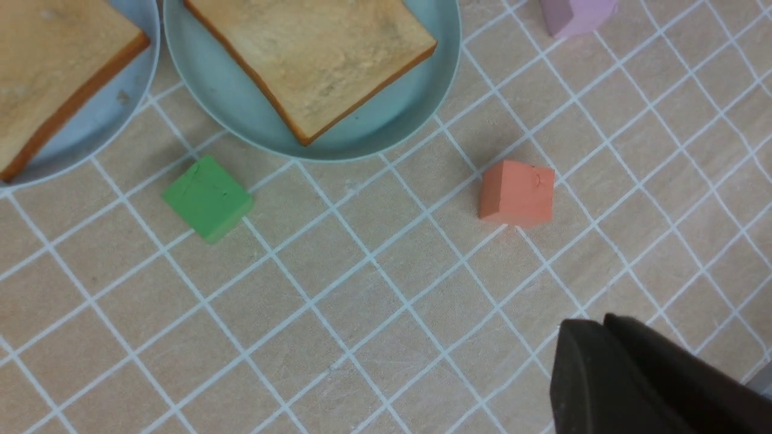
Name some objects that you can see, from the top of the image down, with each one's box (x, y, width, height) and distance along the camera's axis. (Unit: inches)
1. bread slice: [184, 0, 253, 145]; 13.5 in
2. bread slice: [0, 0, 150, 182]; 12.3 in
3. light blue plate: [163, 0, 298, 162]; 13.6 in
4. light blue plate: [10, 0, 152, 186]; 12.9 in
5. green cube: [162, 156, 91, 88]; 12.0 in
6. red cube: [479, 160, 76, 68]; 13.4 in

